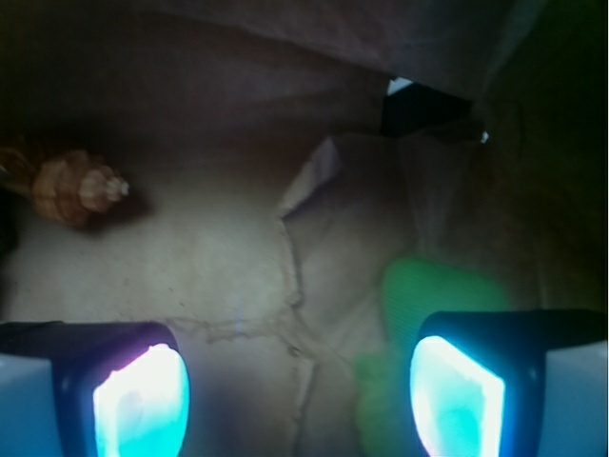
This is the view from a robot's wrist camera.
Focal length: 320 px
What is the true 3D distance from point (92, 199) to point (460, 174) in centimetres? Around 12.7cm.
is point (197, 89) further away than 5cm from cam Yes.
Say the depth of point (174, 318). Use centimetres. Around 10.8cm.
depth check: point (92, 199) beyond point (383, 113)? No.
